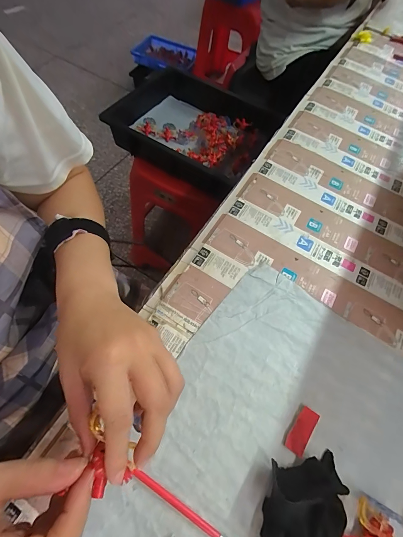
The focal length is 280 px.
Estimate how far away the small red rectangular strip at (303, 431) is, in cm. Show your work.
Opposite edges: (310, 409), (291, 451)
Actual span ≈ 4.6 cm
Span in the image = sqrt((310 - 291)^2 + (451 - 409)^2) = 46 px
Distance from the camera = focal length * actual span / span in the image = 280 * 4.6 / 46 = 28.0 cm
